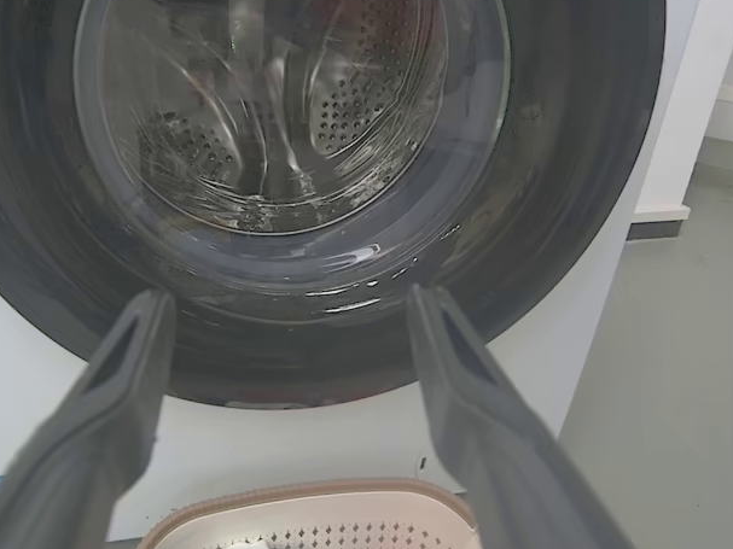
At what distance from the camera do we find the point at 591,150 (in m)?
0.444

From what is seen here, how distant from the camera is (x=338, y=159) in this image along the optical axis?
0.504 m

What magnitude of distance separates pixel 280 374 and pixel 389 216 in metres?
0.165

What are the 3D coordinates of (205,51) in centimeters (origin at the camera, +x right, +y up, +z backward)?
(-11.9, 16.6, -42.7)

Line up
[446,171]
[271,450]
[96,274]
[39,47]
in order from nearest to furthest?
[39,47] < [96,274] < [446,171] < [271,450]

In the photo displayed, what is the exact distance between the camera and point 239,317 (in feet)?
1.549

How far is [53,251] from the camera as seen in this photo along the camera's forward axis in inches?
15.70

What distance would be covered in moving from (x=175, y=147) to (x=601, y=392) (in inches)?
28.83

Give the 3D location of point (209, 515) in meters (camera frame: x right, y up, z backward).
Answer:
(-0.138, -0.211, -0.511)

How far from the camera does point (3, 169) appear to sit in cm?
36.5

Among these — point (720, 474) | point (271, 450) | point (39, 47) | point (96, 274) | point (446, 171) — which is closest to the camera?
point (39, 47)

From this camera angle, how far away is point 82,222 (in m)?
0.408

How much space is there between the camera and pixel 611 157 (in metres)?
0.448

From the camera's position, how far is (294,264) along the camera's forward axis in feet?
1.671

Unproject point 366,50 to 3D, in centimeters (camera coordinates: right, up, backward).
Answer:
(-0.1, 17.5, -45.8)

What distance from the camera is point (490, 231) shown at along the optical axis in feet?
1.552

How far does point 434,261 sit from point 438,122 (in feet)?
0.371

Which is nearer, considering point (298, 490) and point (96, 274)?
point (96, 274)

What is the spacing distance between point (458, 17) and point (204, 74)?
192 millimetres

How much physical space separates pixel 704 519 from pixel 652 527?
0.070 meters

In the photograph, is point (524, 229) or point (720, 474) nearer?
point (524, 229)

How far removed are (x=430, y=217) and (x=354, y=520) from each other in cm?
29.1

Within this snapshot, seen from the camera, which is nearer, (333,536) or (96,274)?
(96,274)
